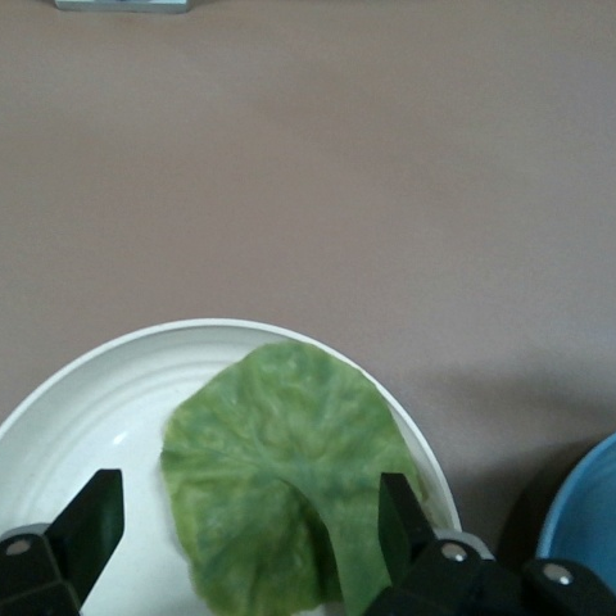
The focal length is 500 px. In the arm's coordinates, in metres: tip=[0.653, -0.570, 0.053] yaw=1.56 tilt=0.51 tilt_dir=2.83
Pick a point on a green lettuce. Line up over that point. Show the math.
Green lettuce: pixel (276, 452)
Spot straight below the gripper: (240, 505)
Error right in the picture ≈ 0.015 m
Error up in the picture ≈ 0.021 m
Picture right, in the arm's axes = (cos(yaw), sin(yaw)) = (cos(1.56), sin(1.56)) = (0.011, 1.000)
Picture up, in the arm's axes = (-sin(yaw), cos(yaw)) = (-1.000, 0.011)
Move = error right · picture right + error up · picture up = 0.015 · (0.011, 1.000) + 0.021 · (-1.000, 0.011) = (-0.021, 0.015) m
Goal = tip + move = (0.653, -0.570) + (-0.021, 0.015) = (0.632, -0.555) m
Length of the move = √((-0.021)² + 0.015²) = 0.026 m
Lined up before moving (within 0.02 m)? 0.026 ≥ 0.02, so no
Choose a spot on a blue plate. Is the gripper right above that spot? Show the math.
Blue plate: pixel (607, 519)
Spot straight below the gripper: (240, 505)
Error right in the picture ≈ 0.171 m
Error up in the picture ≈ -0.008 m
Picture right, in the arm's axes = (cos(yaw), sin(yaw)) = (cos(1.56), sin(1.56)) = (0.011, 1.000)
Picture up, in the arm's axes = (-sin(yaw), cos(yaw)) = (-1.000, 0.011)
Move = error right · picture right + error up · picture up = 0.171 · (0.011, 1.000) + (-0.008) · (-1.000, 0.011) = (0.010, 0.171) m
Goal = tip + move = (0.653, -0.570) + (0.010, 0.171) = (0.663, -0.399) m
Length of the move = √(0.010² + 0.171²) = 0.171 m
Lined up (within 0.02 m)? 0.171 ≥ 0.02, so no
